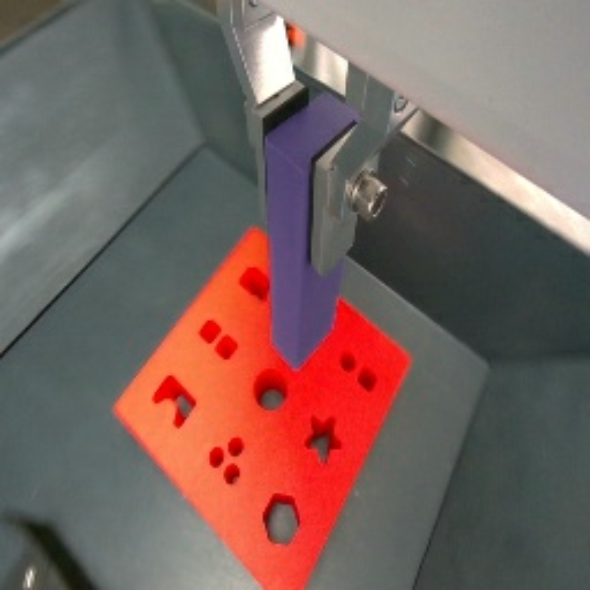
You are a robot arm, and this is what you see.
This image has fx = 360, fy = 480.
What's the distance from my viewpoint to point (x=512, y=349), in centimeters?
Maybe 42.1 centimeters.
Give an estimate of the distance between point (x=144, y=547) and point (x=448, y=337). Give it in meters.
approx 0.400 meters
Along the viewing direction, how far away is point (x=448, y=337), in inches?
The depth is 18.3 inches.
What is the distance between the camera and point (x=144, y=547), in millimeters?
Depth: 367 millimeters.
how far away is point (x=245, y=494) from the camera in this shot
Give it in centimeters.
Approximately 34.2 centimeters.
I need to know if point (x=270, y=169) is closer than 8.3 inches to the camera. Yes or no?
Yes.
